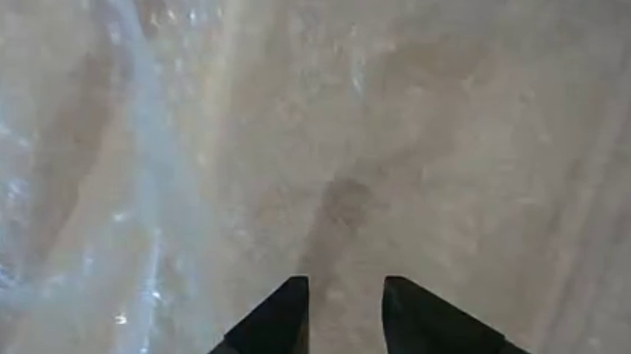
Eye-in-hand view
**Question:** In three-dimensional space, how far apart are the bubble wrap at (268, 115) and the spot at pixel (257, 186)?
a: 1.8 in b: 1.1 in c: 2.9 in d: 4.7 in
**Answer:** b

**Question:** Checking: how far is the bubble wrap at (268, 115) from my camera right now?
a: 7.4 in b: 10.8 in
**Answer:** a

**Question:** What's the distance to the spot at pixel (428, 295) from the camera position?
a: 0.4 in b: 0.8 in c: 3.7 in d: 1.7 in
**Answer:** c

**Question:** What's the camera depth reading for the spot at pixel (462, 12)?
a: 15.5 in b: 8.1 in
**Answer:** b

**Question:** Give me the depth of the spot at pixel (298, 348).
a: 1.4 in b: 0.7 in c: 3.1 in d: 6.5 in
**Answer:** c

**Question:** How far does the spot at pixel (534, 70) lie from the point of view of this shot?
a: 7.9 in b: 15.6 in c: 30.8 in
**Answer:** a

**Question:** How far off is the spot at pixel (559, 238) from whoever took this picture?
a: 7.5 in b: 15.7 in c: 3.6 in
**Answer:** a

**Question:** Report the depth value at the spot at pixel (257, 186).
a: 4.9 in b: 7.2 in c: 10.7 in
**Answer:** b

